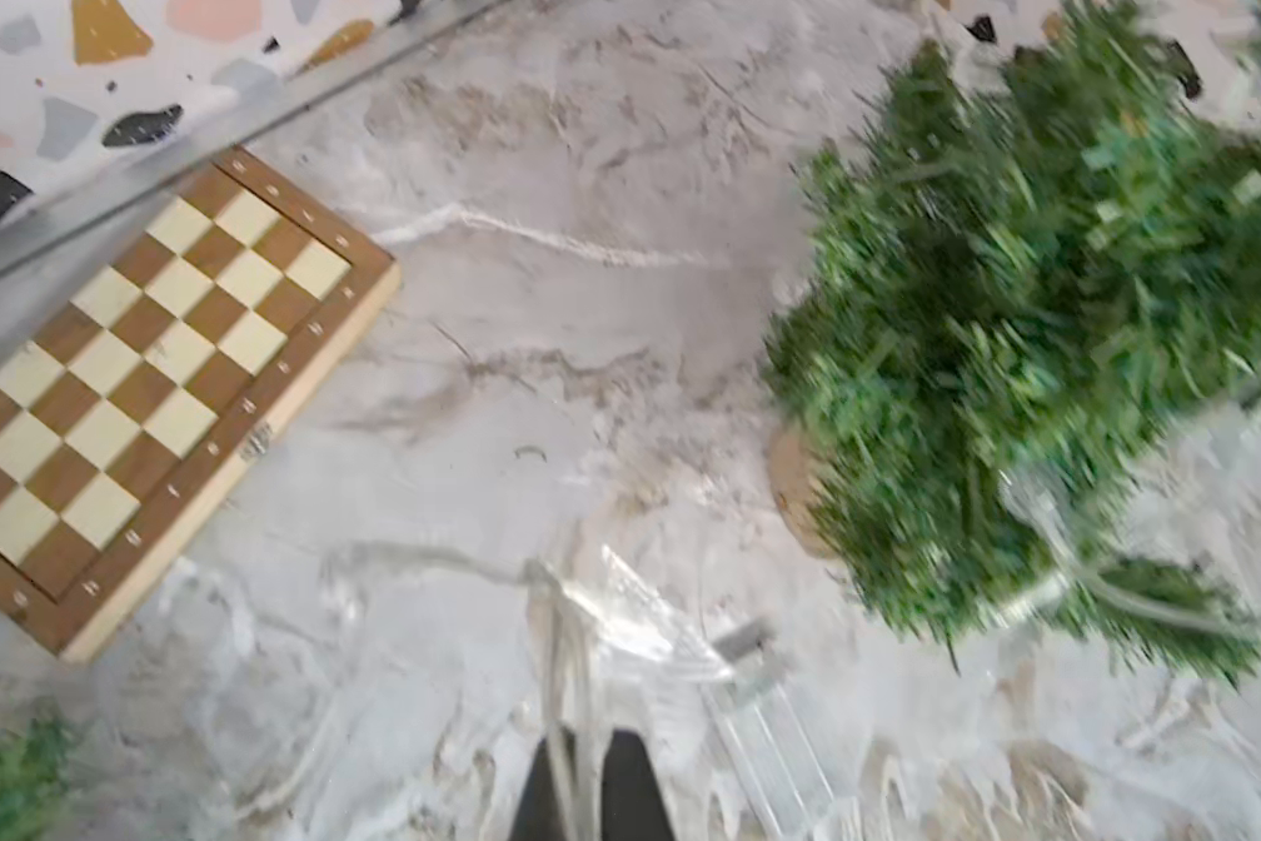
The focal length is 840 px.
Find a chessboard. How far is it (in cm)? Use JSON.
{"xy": [70, 478], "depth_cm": 40.7}
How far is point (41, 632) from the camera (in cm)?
37.9
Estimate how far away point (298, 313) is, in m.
0.457
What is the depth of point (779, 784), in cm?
42.4
